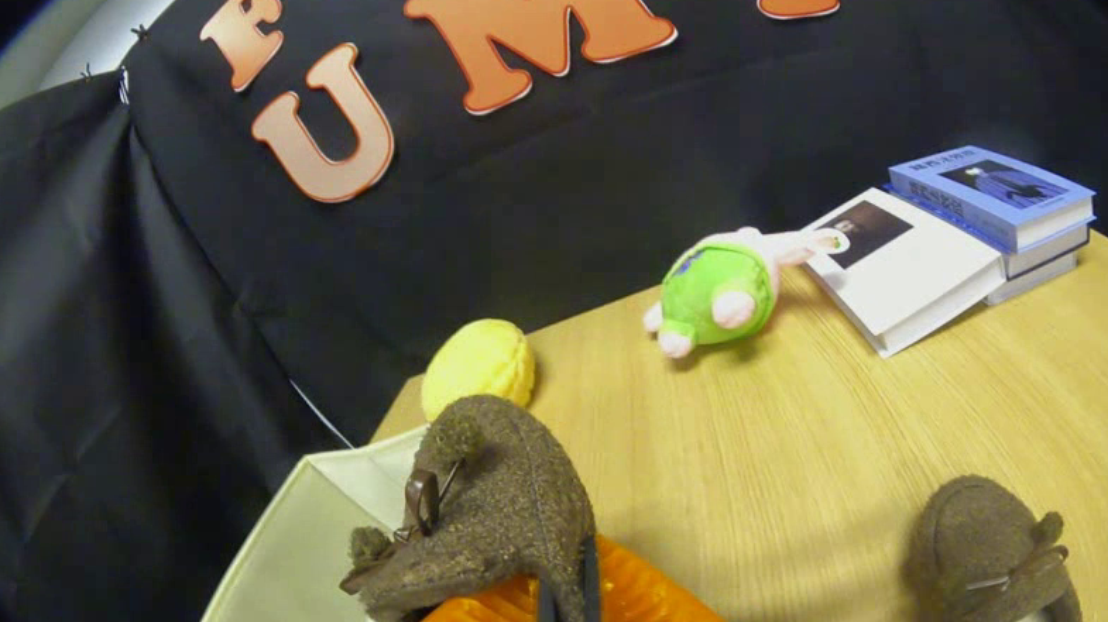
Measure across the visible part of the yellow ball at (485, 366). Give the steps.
Physical span ≈ 14.2 cm
Edge pixels: (423, 376), (536, 358)
Apparent span = sqrt((536 - 423)^2 + (376 - 358)^2) = 114 px
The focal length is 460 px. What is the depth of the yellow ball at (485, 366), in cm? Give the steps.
Depth = focal length * physical span / apparent span = 460 * 14.2 / 114 = 57.3 cm
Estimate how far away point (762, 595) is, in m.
0.243
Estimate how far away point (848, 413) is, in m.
0.333
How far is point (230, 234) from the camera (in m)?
0.799
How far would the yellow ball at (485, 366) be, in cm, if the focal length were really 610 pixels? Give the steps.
Depth = focal length * physical span / apparent span = 610 * 14.2 / 114 = 76.0 cm
